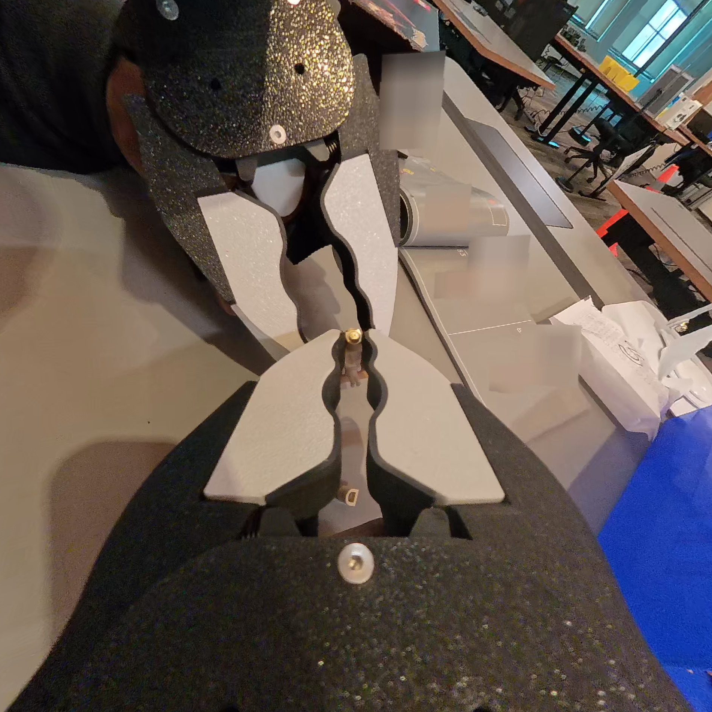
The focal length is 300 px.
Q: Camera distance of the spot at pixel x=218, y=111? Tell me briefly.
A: 10.3 cm, roughly.
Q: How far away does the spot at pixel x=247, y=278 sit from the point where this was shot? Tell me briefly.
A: It's 12.3 cm away.
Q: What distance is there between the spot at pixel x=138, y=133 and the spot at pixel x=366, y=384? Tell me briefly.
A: About 15.5 cm.
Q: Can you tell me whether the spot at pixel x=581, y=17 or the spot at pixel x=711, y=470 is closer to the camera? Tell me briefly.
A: That's the spot at pixel x=711, y=470.
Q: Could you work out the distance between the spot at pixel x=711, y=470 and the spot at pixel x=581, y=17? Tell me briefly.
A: Looks like 744.0 cm.
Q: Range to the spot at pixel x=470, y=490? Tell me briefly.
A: About 6.5 cm.
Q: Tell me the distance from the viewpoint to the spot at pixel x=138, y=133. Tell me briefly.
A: It's roughly 10.0 cm from the lens.
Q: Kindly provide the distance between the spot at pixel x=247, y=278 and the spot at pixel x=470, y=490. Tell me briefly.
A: It's about 10.9 cm.
